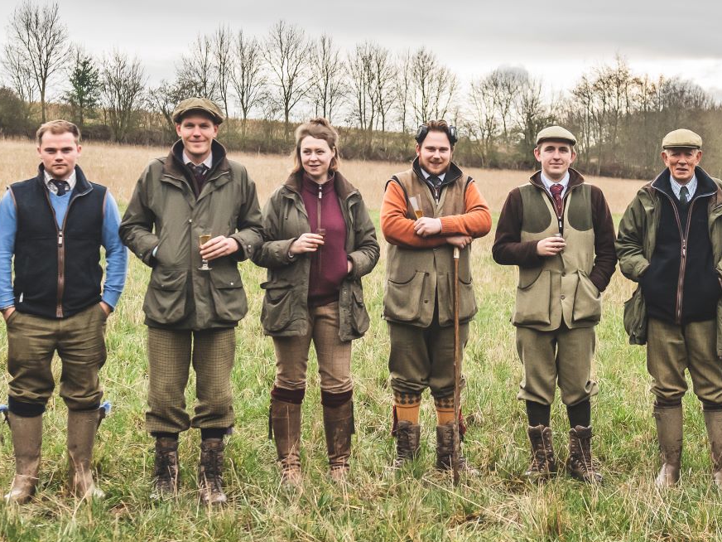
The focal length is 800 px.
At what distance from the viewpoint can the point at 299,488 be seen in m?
5.25

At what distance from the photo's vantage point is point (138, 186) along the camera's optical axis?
550 centimetres

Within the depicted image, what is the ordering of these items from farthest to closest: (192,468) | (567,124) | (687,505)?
(567,124), (192,468), (687,505)

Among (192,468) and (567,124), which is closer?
(192,468)

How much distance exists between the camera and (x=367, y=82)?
2216 inches

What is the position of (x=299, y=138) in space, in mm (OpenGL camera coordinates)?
(-404, 899, -5496)

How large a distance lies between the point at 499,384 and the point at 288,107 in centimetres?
4882

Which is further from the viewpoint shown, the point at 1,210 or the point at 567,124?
the point at 567,124

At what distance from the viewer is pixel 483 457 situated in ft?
20.1

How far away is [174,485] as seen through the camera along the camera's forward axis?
214 inches

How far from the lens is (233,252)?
17.1 ft

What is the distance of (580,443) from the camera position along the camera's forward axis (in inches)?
226

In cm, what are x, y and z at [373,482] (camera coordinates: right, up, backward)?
(10, -134, -534)

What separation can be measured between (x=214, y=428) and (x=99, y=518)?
31.9 inches

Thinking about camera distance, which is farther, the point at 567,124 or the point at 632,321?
the point at 567,124

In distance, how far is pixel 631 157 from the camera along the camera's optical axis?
52.4 metres

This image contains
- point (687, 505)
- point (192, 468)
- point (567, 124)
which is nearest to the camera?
point (687, 505)

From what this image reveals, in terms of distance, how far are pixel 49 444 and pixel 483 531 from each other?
3330 millimetres

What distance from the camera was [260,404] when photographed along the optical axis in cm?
741

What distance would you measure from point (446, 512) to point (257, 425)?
2.35m

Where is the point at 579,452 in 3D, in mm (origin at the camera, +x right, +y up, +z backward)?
(1568, -1297, -5733)

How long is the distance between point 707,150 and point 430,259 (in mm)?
48435

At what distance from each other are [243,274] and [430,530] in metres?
9.47
